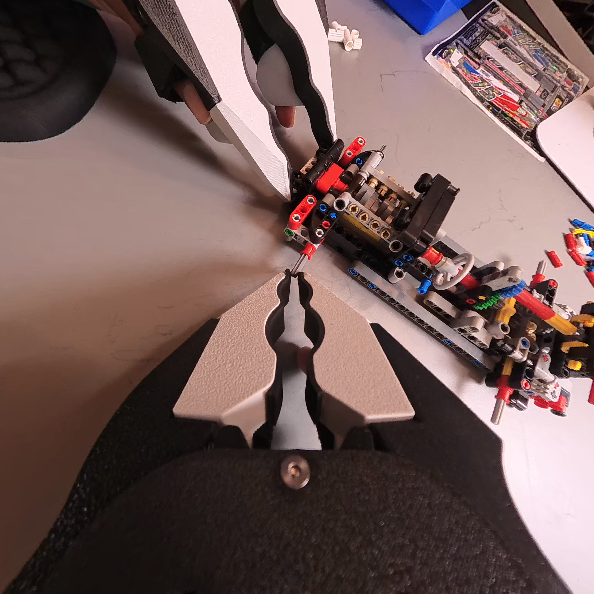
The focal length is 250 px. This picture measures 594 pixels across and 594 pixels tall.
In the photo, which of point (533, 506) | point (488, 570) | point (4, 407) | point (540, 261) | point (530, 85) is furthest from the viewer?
point (530, 85)

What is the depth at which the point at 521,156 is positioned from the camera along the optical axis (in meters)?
0.250

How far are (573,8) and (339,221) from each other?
10.025 ft

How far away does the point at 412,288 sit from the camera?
0.589 feet

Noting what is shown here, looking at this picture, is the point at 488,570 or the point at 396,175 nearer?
the point at 488,570

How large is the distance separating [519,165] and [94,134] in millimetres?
362

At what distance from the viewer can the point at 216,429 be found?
0.061m

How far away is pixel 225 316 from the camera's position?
0.097 meters

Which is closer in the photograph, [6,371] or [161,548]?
[161,548]

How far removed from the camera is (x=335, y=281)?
0.563 feet

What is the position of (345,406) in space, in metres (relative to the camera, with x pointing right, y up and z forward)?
(0.013, -0.029, 0.066)

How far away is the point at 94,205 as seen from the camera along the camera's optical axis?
15.0 cm

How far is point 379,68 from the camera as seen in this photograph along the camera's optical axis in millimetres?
240

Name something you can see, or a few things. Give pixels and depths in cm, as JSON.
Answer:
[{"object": "thin dark axle", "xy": [300, 262], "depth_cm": 15.1}]

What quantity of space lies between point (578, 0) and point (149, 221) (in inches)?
129.87

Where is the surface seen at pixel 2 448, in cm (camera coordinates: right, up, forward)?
(-13.4, -6.9, 11.3)

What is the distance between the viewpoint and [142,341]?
0.449 ft

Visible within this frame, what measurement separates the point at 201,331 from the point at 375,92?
0.873 feet
